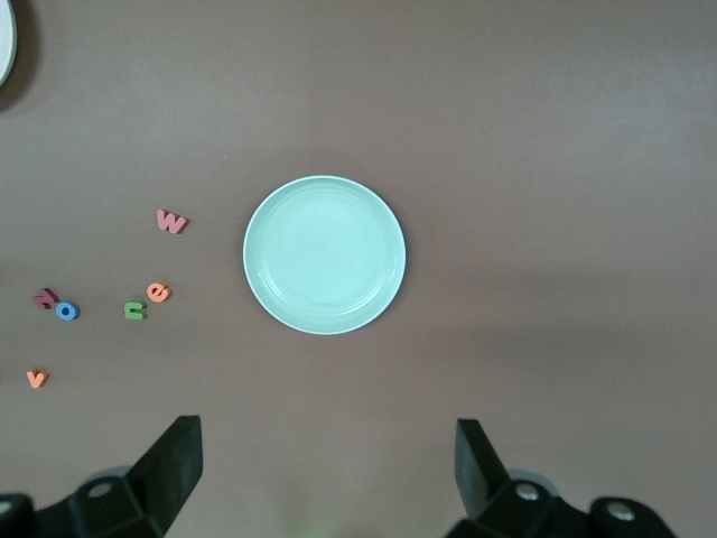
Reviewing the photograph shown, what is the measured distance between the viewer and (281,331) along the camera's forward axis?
58.0 centimetres

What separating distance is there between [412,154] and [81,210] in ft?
1.395

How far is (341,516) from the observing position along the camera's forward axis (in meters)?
0.643

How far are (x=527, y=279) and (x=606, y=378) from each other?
0.183m

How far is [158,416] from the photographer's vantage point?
0.611 m

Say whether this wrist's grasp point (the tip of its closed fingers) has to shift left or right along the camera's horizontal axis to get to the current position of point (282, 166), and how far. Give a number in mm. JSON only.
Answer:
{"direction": "left", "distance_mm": 86}

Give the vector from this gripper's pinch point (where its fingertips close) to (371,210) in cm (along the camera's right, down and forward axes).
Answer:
(2.3, -13.4, 36.6)

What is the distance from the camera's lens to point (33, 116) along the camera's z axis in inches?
20.62

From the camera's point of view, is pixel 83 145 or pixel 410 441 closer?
pixel 83 145

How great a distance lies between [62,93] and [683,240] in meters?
0.790

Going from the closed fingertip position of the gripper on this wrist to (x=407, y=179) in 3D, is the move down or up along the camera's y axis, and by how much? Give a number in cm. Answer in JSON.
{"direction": "up", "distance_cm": 17.1}

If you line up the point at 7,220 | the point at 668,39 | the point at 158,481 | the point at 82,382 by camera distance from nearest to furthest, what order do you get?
the point at 158,481
the point at 668,39
the point at 7,220
the point at 82,382

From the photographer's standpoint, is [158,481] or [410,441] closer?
[158,481]

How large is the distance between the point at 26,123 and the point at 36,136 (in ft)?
0.057

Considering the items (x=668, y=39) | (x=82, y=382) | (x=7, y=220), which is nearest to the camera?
(x=668, y=39)

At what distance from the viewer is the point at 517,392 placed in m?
0.594

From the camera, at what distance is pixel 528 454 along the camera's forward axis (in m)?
0.614

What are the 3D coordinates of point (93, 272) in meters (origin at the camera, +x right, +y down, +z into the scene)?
(-0.352, 0.003, 0.566)

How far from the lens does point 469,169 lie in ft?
1.739

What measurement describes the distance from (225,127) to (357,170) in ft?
0.553

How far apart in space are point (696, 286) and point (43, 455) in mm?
937

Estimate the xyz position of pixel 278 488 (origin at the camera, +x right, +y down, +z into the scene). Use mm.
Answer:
(-122, 320, 634)

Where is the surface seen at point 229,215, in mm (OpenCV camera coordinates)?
(-167, -69, 547)

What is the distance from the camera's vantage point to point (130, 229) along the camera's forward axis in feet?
1.811

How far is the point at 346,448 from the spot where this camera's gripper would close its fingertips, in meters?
0.494

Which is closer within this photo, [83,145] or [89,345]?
[83,145]

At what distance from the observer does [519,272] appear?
0.557 meters
